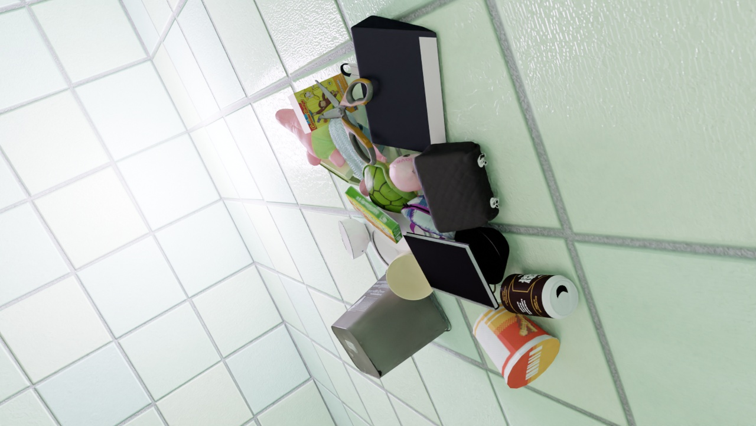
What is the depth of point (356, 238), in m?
1.458
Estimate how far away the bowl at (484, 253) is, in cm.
100.1
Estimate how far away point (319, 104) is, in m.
1.178
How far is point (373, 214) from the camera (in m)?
1.180
